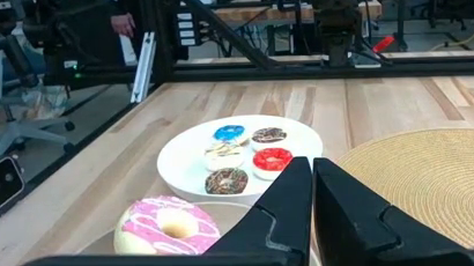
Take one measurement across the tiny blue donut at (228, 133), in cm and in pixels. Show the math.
Physical span ~ 3.8 cm
Edges: (214, 133), (243, 133)
Apparent span = 243 - 214 = 29 px
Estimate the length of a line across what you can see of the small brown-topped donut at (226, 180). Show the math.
Physical span ~ 4.4 cm
Edges: (206, 180), (247, 180)
Apparent span = 247 - 206 = 41 px
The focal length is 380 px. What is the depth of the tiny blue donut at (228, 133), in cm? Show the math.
Depth = focal length * physical span / apparent span = 380 * 3.8 / 29 = 49.8 cm
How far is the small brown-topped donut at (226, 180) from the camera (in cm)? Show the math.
Depth = focal length * physical span / apparent span = 380 * 4.4 / 41 = 40.8 cm
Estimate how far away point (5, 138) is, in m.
2.230
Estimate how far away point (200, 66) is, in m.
0.828
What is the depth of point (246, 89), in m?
0.728
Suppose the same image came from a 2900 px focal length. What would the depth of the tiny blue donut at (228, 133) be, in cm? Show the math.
Depth = focal length * physical span / apparent span = 2900 * 3.8 / 29 = 380.0 cm
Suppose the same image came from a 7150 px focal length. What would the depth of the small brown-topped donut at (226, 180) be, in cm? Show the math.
Depth = focal length * physical span / apparent span = 7150 * 4.4 / 41 = 767.3 cm
